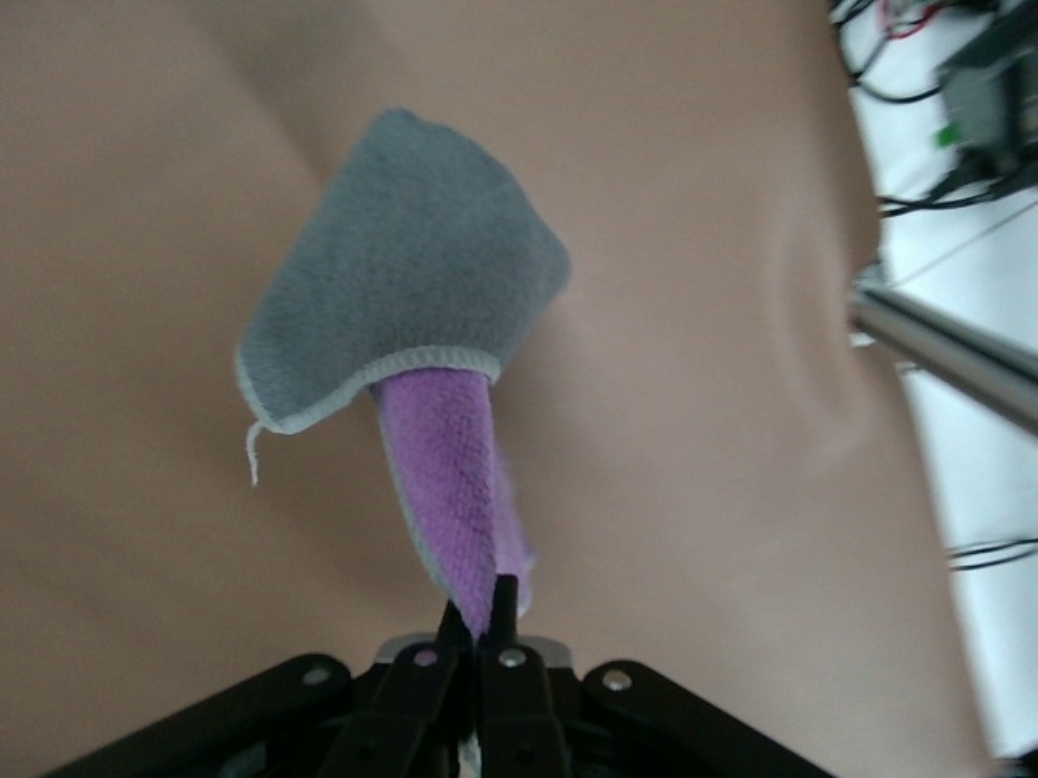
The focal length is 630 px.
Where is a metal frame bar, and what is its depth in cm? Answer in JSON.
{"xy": [949, 352], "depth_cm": 49.8}
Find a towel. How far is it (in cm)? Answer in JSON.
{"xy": [407, 276], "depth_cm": 14.5}
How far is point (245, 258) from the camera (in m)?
0.466
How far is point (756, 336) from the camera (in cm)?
60.2
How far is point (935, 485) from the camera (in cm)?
76.6
